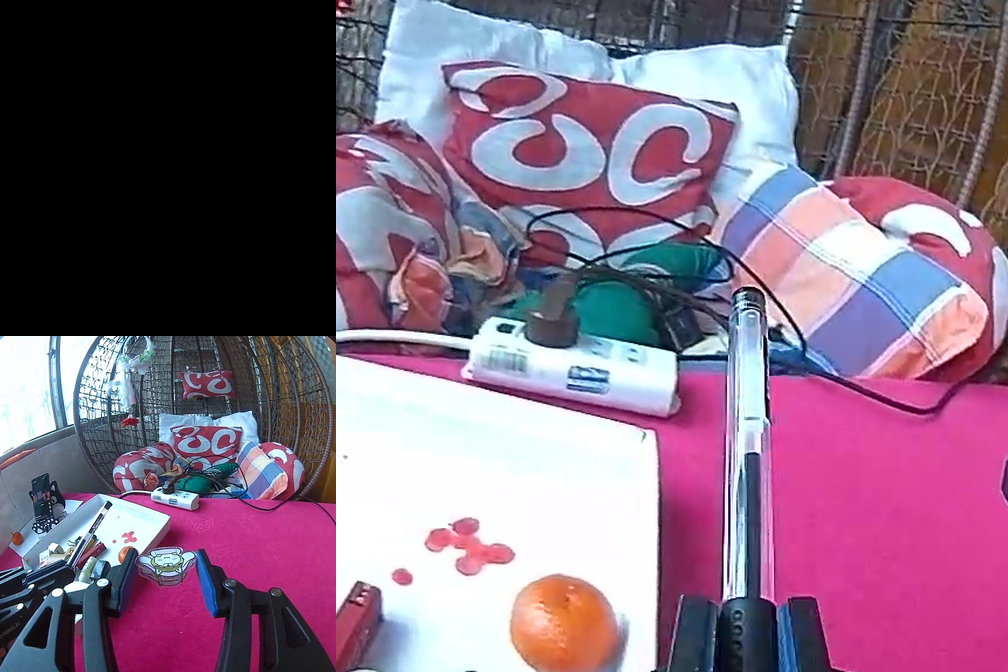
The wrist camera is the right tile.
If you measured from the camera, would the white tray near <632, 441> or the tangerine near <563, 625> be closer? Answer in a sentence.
When the white tray near <632, 441> and the tangerine near <563, 625> are compared by distance to the camera, the closer is the tangerine.

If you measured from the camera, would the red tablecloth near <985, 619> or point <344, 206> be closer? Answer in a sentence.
When the red tablecloth near <985, 619> and point <344, 206> are compared by distance to the camera, the closer is the red tablecloth near <985, 619>.

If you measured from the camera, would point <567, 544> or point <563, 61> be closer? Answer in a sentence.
When point <567, 544> and point <563, 61> are compared by distance to the camera, the closer is point <567, 544>.

